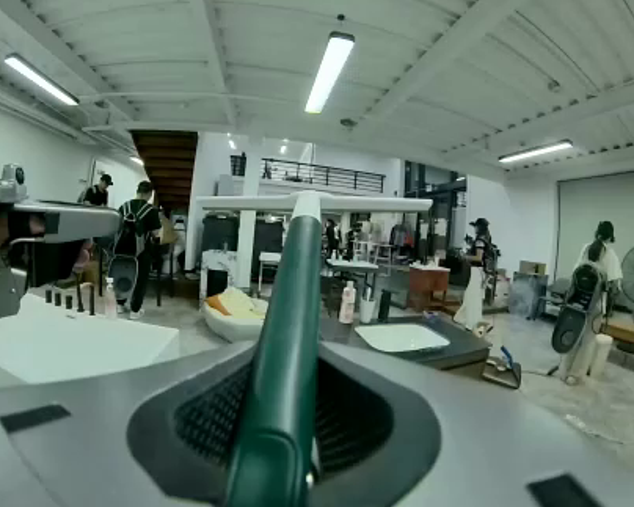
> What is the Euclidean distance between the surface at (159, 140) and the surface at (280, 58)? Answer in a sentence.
It comes to 2.99m.
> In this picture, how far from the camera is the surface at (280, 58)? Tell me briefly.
Roughly 1.88m from the viewpoint.
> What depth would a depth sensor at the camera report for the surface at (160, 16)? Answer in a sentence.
I'd estimate 1.13m.
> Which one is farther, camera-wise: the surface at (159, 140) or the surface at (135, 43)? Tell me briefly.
Looks like the surface at (159, 140).
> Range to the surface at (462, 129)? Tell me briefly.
Depth: 3.06m.
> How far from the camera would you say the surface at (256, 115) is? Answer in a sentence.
That's 3.19m.
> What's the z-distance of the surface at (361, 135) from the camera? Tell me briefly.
3.60m or so.
